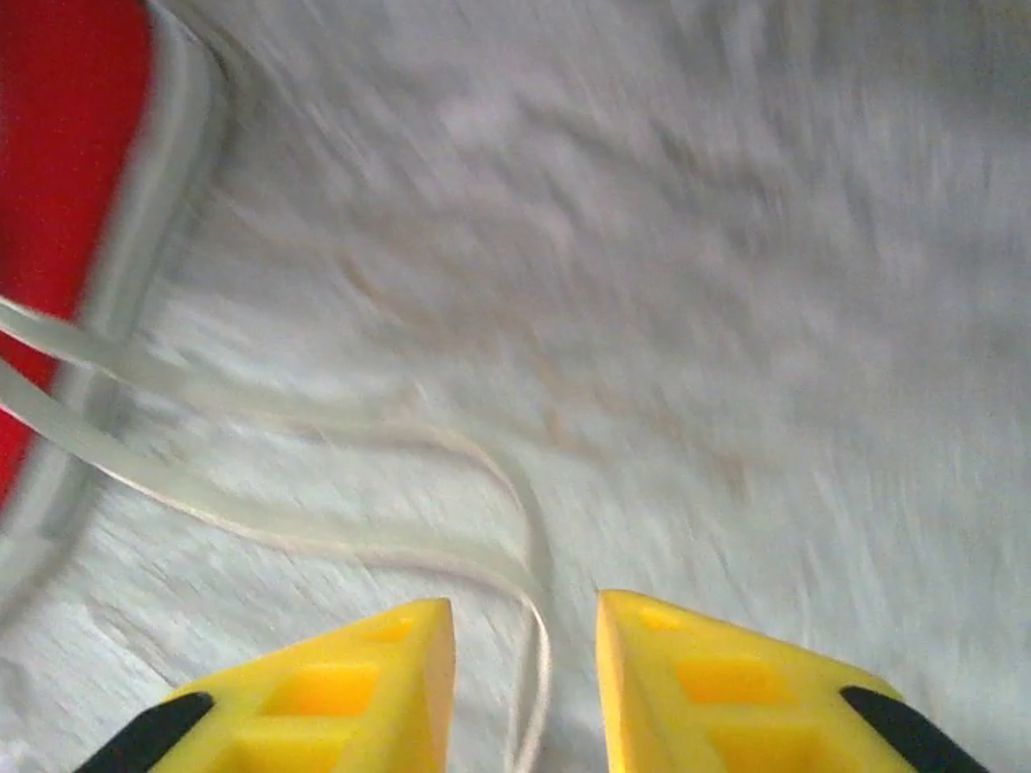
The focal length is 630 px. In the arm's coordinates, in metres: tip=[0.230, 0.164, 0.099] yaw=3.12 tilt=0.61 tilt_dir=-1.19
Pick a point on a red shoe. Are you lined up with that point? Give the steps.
Red shoe: pixel (113, 92)
Where the gripper would land if it went straight down: (604, 546)
Offset right in the image ≈ -0.127 m
Offset up in the image ≈ 0.129 m
Image right, in the arm's axes = (cos(yaw), sin(yaw)) = (cos(3.12), sin(3.12)) = (-1.000, 0.022)
Image up, in the arm's axes = (-sin(yaw), cos(yaw)) = (-0.022, -1.000)
Move = offset right · image right + offset up · image up = -0.127 · (-1.000, 0.022) + 0.129 · (-0.022, -1.000) = (0.124, -0.132) m
New position = tip + move = (0.230, 0.164) + (0.124, -0.132) = (0.354, 0.032) m
Distance to move = √(0.124² + (-0.132)²) = 0.181 m
Lined up (within 0.02 m)? 0.181 ≥ 0.02, so no
